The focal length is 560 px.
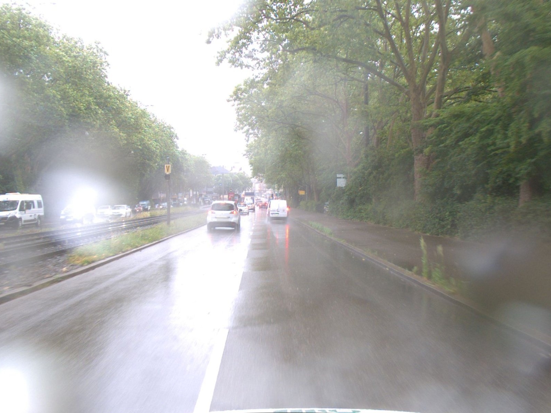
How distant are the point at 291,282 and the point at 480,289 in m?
3.65

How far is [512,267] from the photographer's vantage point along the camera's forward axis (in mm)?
11694

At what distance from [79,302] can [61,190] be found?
62.9m

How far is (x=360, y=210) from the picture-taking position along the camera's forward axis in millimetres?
41176

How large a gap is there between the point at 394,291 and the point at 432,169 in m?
14.3

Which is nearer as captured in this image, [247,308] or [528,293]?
[247,308]

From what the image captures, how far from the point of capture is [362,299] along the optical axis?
29.7ft

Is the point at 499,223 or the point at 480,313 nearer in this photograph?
the point at 480,313

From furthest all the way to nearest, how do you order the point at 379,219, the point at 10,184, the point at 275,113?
1. the point at 10,184
2. the point at 275,113
3. the point at 379,219

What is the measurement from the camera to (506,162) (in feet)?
58.5

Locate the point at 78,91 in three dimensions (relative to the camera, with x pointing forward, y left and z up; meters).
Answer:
(55.00, 19.40, 10.81)

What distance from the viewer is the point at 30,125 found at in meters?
49.6

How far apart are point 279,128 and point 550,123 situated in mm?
46611

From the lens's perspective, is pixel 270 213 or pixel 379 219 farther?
pixel 270 213

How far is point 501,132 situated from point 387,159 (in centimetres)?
1892

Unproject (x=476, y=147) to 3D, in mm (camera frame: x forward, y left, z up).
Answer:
(15065, -5489, 1549)

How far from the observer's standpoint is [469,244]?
698 inches

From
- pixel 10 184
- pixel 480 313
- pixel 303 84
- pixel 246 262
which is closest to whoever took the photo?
pixel 480 313

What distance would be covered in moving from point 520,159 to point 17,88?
136ft

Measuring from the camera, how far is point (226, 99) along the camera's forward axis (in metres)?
48.5

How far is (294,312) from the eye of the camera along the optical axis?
7853mm

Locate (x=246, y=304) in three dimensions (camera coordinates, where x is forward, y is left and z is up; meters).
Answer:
(8.46, 0.44, -1.42)

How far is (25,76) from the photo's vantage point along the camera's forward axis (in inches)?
1799
